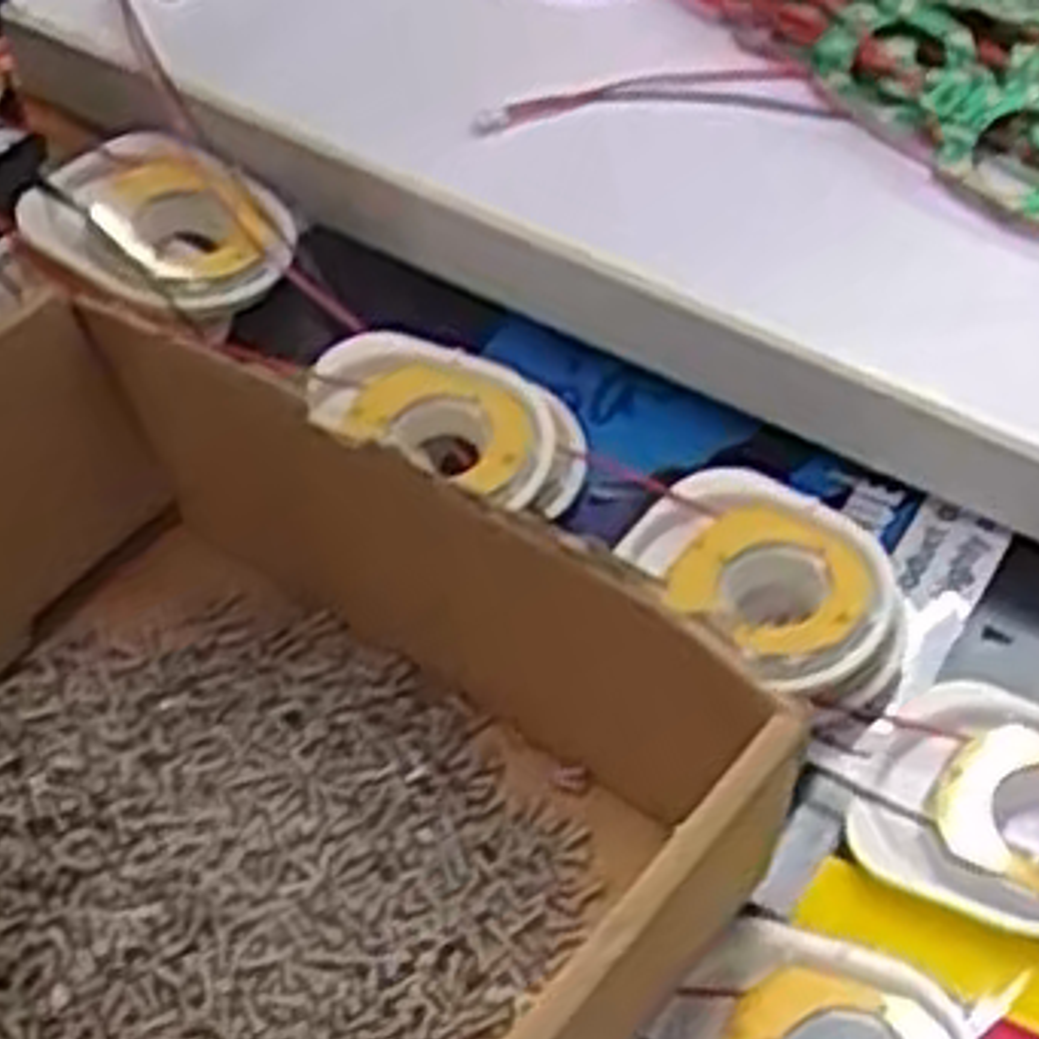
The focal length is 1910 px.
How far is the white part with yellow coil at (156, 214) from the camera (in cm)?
42.9
